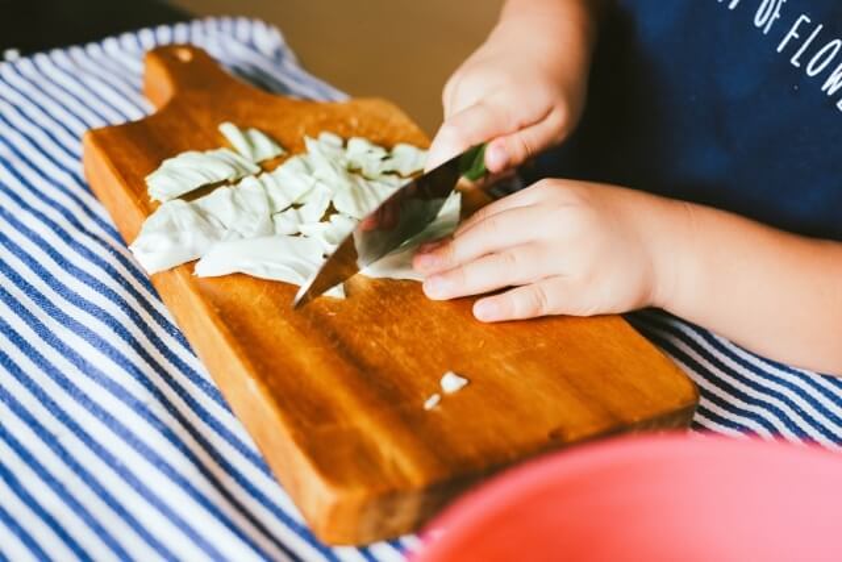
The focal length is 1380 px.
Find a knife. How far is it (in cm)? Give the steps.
Location: (400, 228)
Edge pixels: (292, 304), (484, 148)
Apparent size = sqrt((484 - 292)**2 + (304 - 148)**2) = 247 px
Actual size ~ 11.0 cm
Distance from the camera = focal length * actual size / apparent size = 1380 * 11.0 / 247 = 61.5 cm
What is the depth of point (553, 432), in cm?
56.1
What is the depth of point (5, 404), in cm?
58.0
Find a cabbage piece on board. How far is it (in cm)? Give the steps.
Location: (266, 259)
Edge pixels: (196, 262), (322, 261)
Apparent size = sqrt((322 - 196)**2 + (262 - 261)**2) = 126 px
Actual size ~ 5.7 cm
Distance from the camera = focal length * actual size / apparent size = 1380 * 5.7 / 126 = 62.4 cm
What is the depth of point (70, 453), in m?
0.564
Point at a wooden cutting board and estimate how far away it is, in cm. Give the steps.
Location: (374, 336)
Edge pixels: (90, 136), (537, 452)
Apparent size = sqrt((537 - 90)**2 + (452 - 136)**2) = 547 px
Actual size ~ 23.2 cm
Distance from the camera = focal length * actual size / apparent size = 1380 * 23.2 / 547 = 58.5 cm
